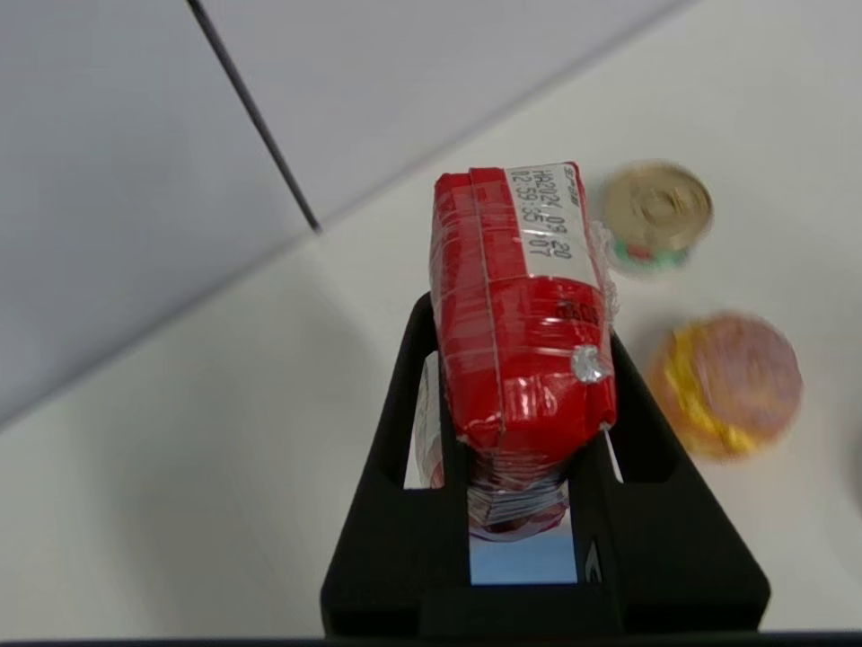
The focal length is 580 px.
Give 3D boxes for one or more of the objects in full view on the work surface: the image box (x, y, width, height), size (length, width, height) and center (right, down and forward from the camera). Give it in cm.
- toy burger: [646, 313, 157, 146]; [6.5, 6.4, 5.5]; [14.9, 3.7, 29.3] cm
- small tin can: [603, 162, 110, 112]; [6.3, 6.1, 3.7]; [13.9, -6.2, 35.7] cm

